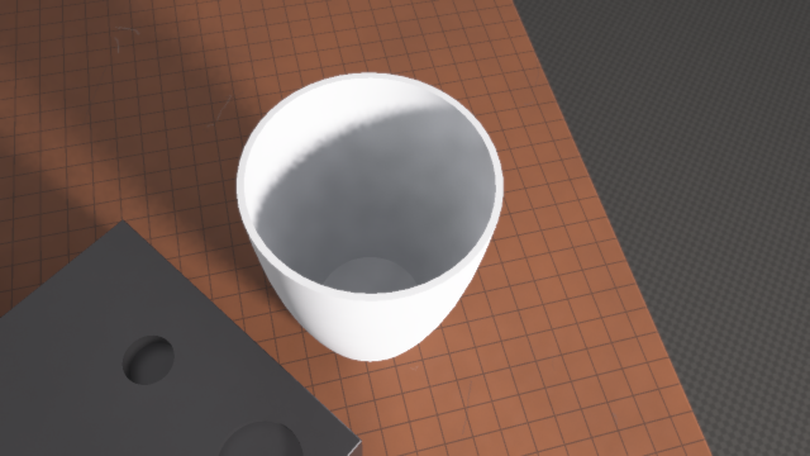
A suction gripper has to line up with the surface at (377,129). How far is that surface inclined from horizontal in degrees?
87 degrees

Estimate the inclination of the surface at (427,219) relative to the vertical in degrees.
9 degrees

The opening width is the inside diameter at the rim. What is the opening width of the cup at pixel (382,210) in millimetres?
92mm

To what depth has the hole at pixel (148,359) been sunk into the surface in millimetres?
10mm

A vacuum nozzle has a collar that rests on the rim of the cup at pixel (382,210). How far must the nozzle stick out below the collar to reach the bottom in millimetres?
134mm

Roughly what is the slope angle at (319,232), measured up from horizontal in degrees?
79 degrees

